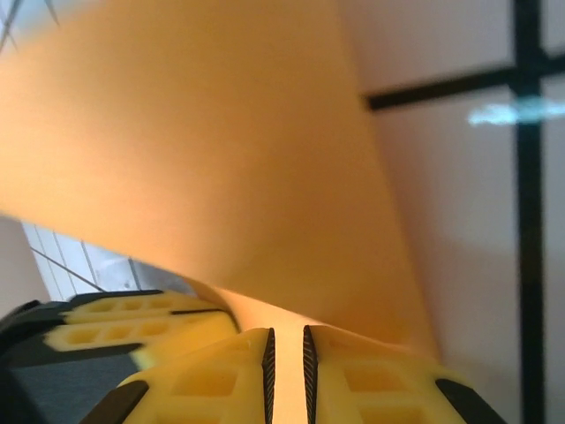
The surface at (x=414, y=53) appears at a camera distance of 2.5 in.
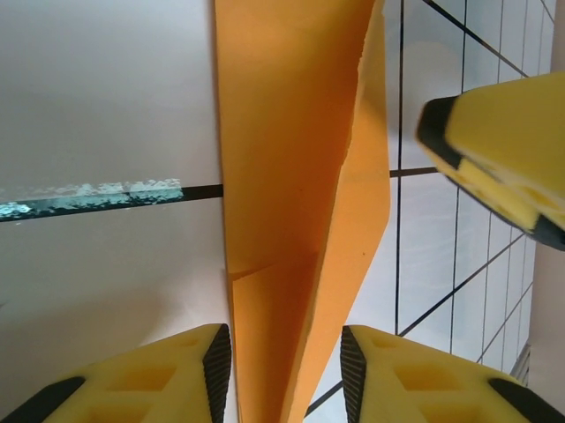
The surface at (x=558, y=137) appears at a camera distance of 3.1 in.
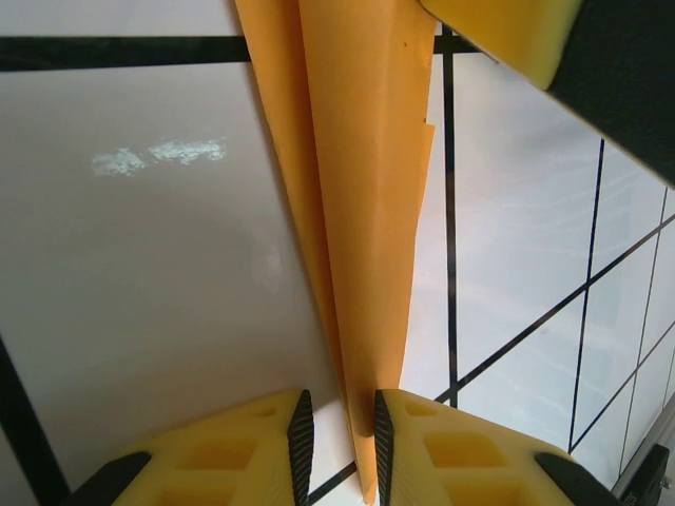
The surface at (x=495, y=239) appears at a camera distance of 5.1 in.
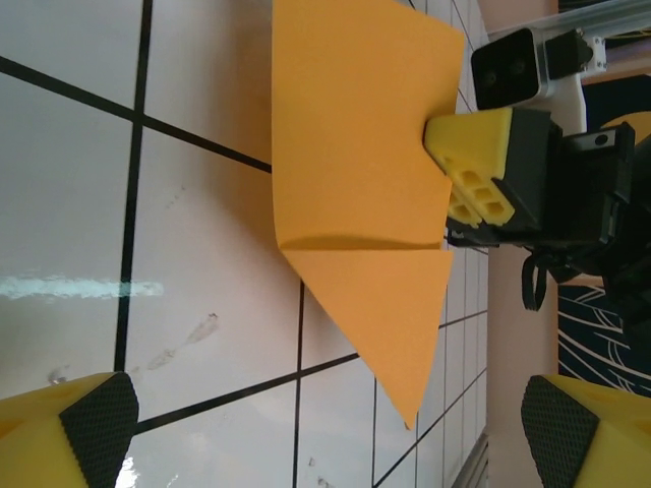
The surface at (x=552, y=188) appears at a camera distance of 8.3 in.
